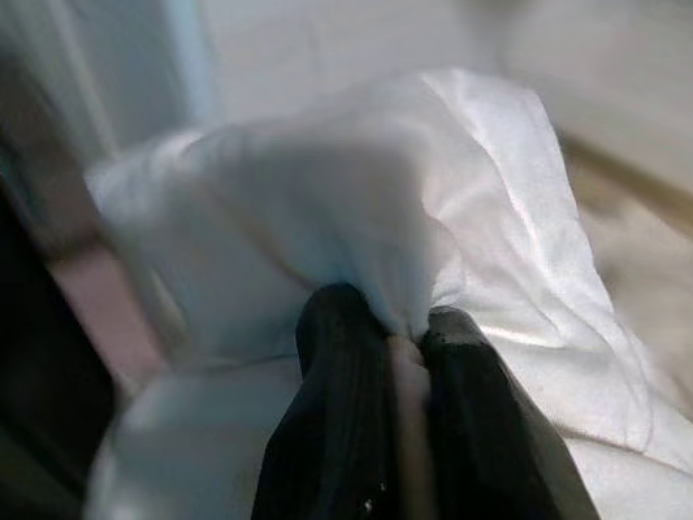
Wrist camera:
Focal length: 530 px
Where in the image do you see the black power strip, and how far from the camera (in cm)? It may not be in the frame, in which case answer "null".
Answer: null
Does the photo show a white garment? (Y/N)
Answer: Y
